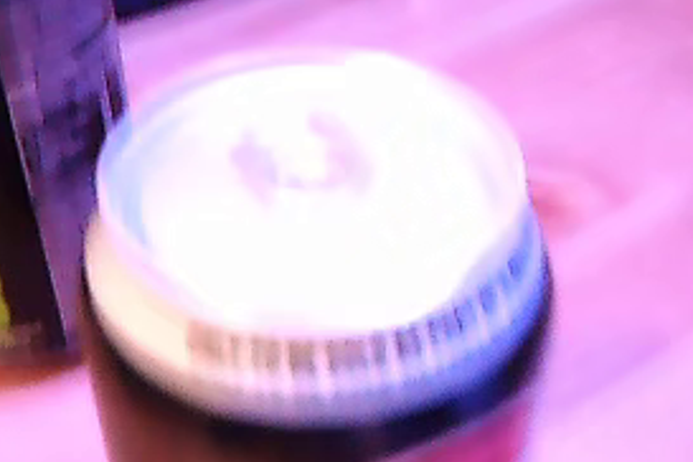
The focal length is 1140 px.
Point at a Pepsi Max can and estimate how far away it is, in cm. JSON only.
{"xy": [321, 298], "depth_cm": 13.0}
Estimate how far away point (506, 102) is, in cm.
36.4
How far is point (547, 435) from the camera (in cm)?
26.7
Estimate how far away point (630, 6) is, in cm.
40.6
